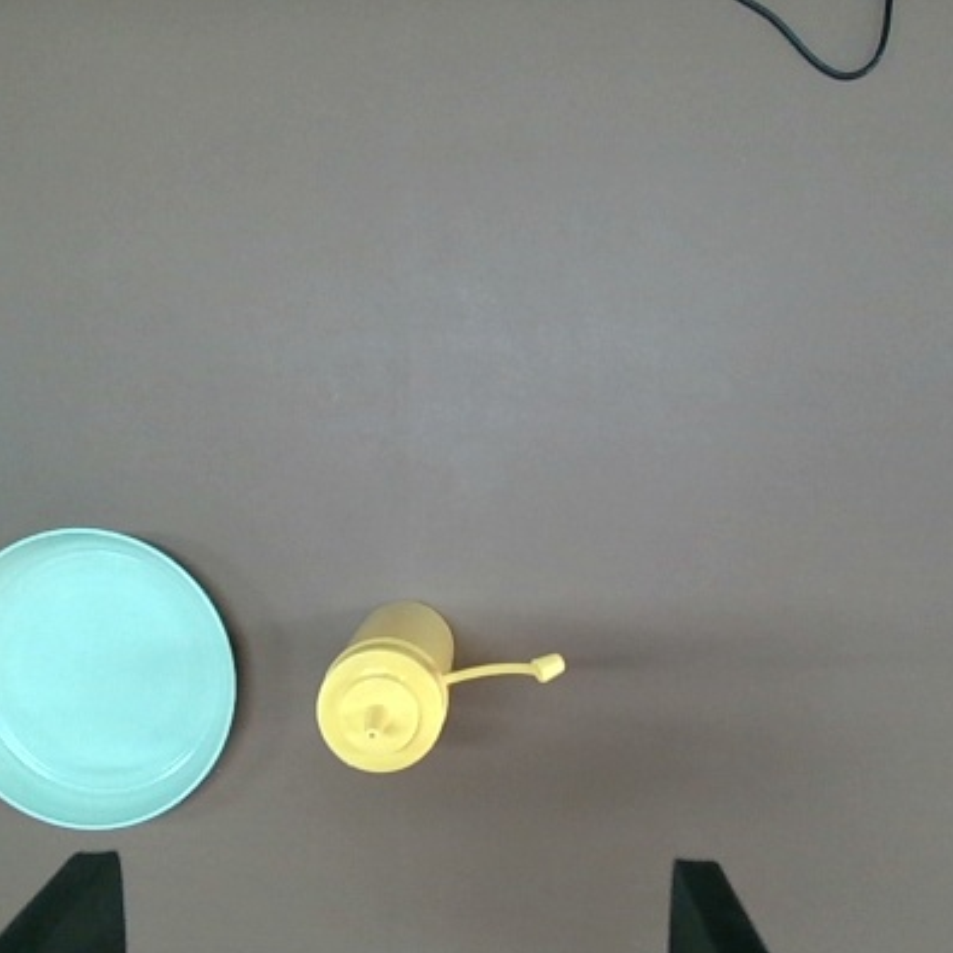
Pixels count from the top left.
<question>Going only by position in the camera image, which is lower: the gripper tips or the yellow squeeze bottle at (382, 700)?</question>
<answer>the gripper tips</answer>
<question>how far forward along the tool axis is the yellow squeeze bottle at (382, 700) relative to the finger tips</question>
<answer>roughly 27.1 cm</answer>
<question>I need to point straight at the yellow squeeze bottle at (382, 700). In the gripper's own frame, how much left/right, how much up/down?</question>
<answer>2.6 cm to the left; 4.6 cm down</answer>
